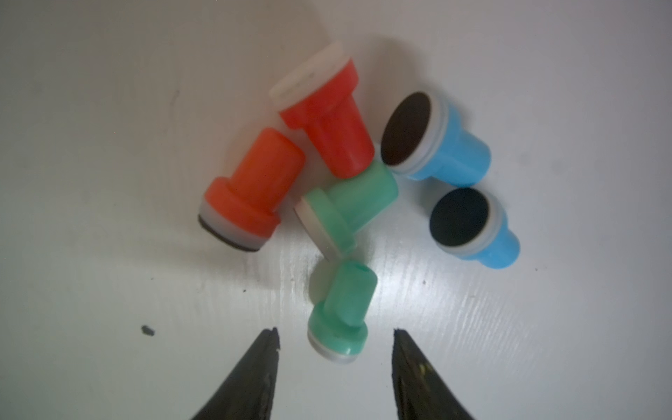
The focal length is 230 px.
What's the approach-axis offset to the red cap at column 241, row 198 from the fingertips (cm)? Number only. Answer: 0.6
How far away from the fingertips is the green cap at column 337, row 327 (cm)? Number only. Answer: 0.5
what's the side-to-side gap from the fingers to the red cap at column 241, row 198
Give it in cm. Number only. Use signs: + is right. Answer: -3.0
